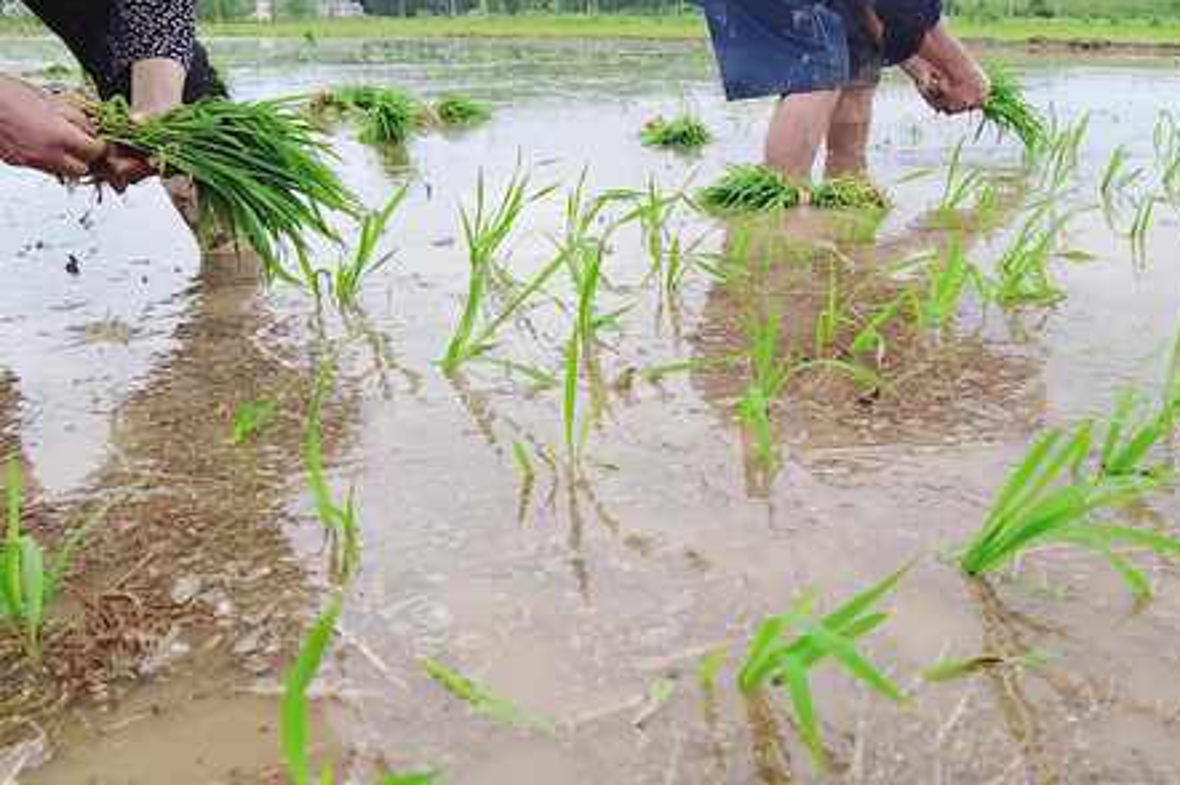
- camera distance the point at 820,57 minus the point at 212,473: 0.66m
- camera distance the bundle of rice seedlings at 244,169 minus the point at 823,511: 0.33m
- viewer distance to the point at 81,572: 0.84m
- Euclidean distance the bundle of rice seedlings at 244,169 to the point at 823,511: 0.64m
- dist the point at 820,57 to the point at 212,473: 0.91m
